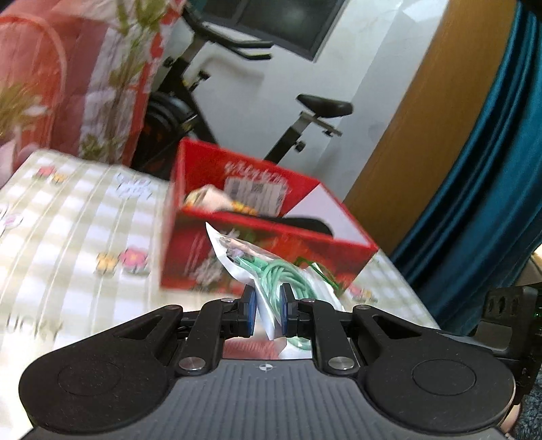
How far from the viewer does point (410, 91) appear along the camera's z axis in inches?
26.31

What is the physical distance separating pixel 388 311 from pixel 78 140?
900 mm

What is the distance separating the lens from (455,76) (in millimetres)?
576

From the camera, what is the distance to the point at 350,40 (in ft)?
3.339

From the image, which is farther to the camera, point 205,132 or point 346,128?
point 346,128

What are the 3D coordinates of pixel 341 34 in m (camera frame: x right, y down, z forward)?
(0.394, -1.033, 1.003)

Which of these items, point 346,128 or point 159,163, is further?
point 346,128

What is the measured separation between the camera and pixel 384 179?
80.5cm

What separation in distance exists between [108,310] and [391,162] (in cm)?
86.7

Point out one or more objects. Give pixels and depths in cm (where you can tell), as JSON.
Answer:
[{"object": "exercise bike", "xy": [179, 90], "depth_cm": 92.7}, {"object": "checked bedspread", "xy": [68, 220], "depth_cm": 30.3}, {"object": "coiled green cable", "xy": [271, 271]}, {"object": "red open box", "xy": [264, 234], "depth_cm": 29.1}, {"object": "teal curtain", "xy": [491, 169]}]

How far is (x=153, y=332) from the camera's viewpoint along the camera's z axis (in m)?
0.073

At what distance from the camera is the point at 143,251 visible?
33.9 cm

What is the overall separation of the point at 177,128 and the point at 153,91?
0.216m

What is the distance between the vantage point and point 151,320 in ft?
0.278

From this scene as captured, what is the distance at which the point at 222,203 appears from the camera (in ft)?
1.068

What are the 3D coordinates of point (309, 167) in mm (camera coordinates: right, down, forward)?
(243, -355, 1414)

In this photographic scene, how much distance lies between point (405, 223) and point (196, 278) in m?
0.864
